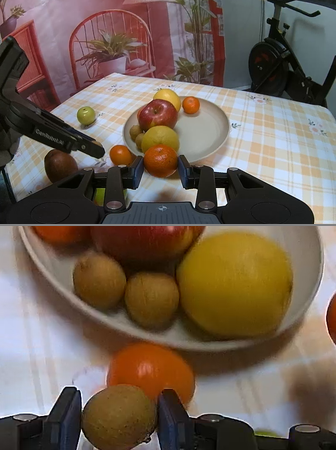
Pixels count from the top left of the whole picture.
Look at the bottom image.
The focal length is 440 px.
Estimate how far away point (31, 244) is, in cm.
23.4
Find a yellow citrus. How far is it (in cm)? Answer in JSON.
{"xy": [234, 285], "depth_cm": 20.2}
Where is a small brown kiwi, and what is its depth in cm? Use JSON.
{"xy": [118, 418], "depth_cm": 14.4}
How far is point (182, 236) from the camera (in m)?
0.216
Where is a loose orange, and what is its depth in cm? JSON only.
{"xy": [153, 370], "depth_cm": 19.1}
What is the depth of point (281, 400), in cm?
22.8
